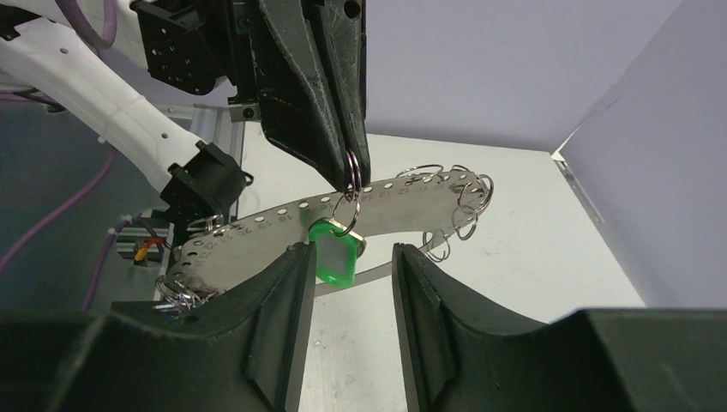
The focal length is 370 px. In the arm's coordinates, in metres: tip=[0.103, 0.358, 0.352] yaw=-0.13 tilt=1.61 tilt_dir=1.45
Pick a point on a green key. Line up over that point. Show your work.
Green key: at (339, 249)
Where the gripper would land: (349, 260)
Error right in the picture ≈ -0.004 m
Error up in the picture ≈ 0.006 m
Picture right, in the arm's axes = (cos(yaw), sin(yaw)) = (cos(-0.13), sin(-0.13)) = (0.992, -0.130)
Picture up, in the arm's axes = (-sin(yaw), cos(yaw)) = (0.130, 0.992)
Move = error right × picture right + error up × picture up = -0.004 × (0.992, -0.130) + 0.006 × (0.130, 0.992) = (-0.003, 0.006) m
Goal = tip + move = (0.103, 0.358) + (-0.003, 0.006) = (0.100, 0.364) m
Length of the move = √((-0.003)² + 0.006²) = 0.007 m
Already lined up (within 0.02 m)? 0.007 < 0.02, so yes
